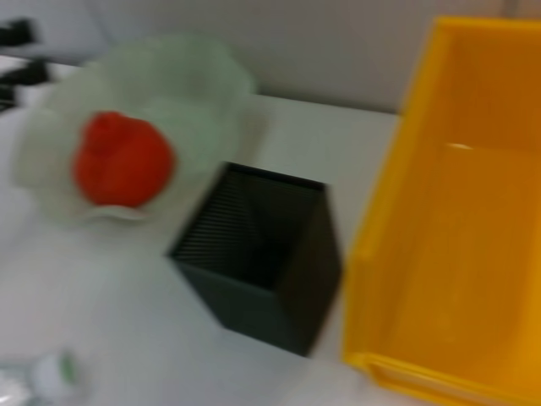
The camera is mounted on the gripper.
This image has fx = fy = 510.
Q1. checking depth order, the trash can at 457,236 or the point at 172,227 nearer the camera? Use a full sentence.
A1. From the camera's viewpoint, the closer of the trash can at 457,236 and the point at 172,227 is the trash can at 457,236.

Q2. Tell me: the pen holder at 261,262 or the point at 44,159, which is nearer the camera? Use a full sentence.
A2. Between the point at 44,159 and the pen holder at 261,262, the nearer to the camera turns out to be the pen holder at 261,262.

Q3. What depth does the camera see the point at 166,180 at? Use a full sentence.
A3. The point at 166,180 is at a depth of 0.459 meters.

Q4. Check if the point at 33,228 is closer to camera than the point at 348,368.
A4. No

